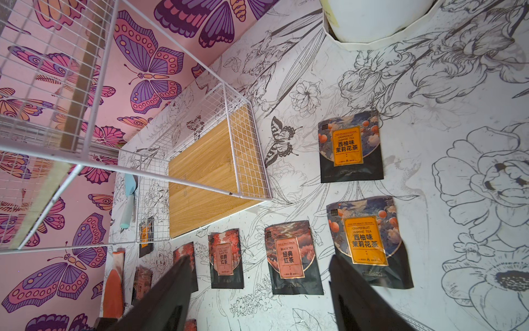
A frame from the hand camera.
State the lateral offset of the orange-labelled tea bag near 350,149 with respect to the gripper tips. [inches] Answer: right: 4.8
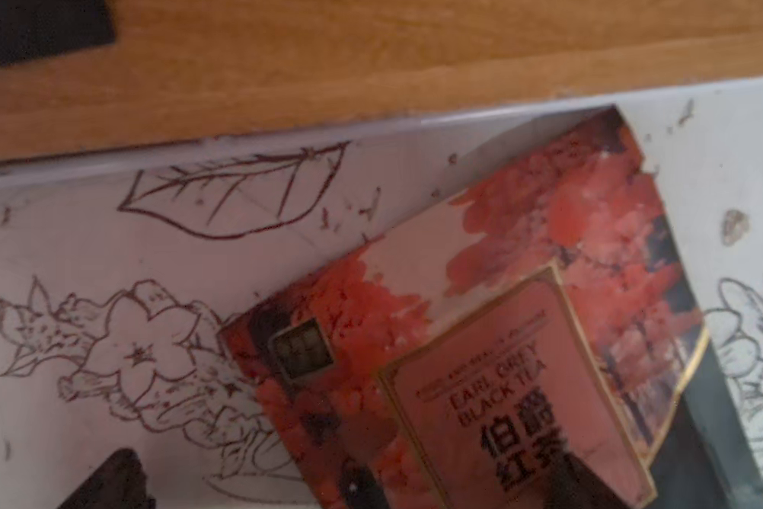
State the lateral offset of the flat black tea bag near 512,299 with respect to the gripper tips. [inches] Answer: right: 1.1
